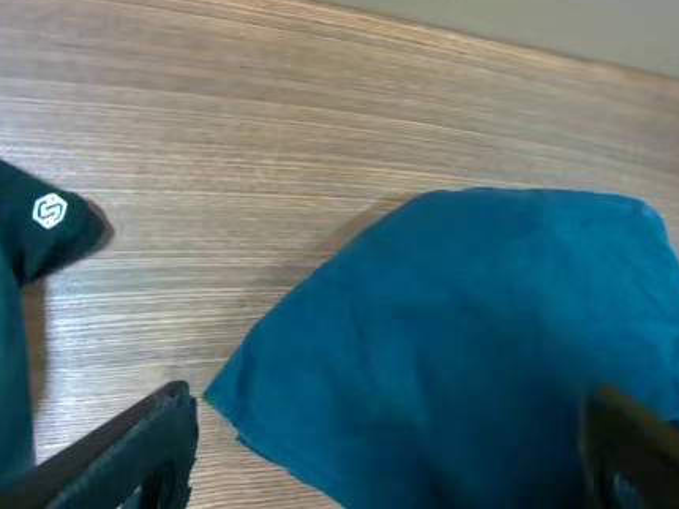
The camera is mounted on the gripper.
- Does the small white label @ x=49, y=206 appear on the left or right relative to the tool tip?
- Left, that's it.
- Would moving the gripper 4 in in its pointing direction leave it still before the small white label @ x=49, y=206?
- Yes.
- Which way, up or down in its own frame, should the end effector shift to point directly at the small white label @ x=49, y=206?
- Move down.
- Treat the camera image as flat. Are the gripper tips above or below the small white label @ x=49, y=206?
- In the camera image, the gripper tips are below the small white label @ x=49, y=206.
